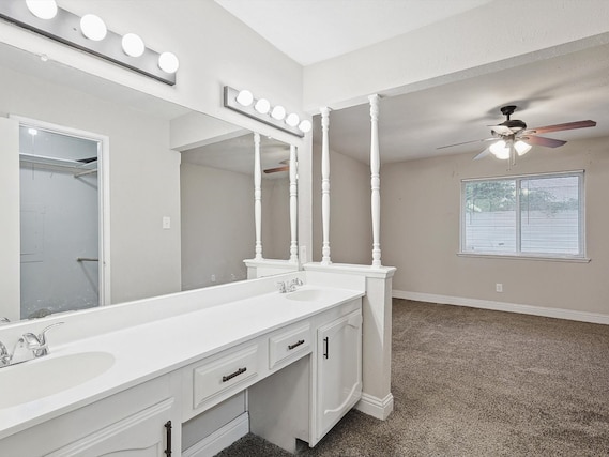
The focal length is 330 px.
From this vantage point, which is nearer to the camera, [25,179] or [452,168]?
[25,179]

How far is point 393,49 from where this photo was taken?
217cm

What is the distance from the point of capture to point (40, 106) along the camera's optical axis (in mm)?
1176

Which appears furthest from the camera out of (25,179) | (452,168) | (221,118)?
(452,168)

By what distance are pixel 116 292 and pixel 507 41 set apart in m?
2.32

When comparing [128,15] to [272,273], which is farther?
[272,273]

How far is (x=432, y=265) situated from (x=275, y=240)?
150 inches

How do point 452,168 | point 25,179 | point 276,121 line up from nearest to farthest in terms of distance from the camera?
1. point 25,179
2. point 276,121
3. point 452,168

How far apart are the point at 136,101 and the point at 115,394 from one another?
122 cm

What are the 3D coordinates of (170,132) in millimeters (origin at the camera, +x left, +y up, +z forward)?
(669, 480, 1629)

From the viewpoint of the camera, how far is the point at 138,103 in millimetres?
1485

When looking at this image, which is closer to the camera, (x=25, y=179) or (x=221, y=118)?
(x=25, y=179)

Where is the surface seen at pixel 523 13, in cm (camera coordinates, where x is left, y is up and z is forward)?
(-114, 112, 177)

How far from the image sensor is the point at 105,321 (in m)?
1.29

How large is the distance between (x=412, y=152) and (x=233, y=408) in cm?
424

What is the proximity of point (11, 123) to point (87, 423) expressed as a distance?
101 cm

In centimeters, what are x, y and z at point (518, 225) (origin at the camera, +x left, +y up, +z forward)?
(-302, 5, 484)

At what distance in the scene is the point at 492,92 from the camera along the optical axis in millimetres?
2845

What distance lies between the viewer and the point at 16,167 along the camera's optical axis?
1.11m

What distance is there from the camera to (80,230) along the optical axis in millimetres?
1285

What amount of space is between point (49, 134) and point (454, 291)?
5.34m

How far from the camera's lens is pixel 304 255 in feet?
8.32

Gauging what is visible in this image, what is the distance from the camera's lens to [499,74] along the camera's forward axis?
2535 mm
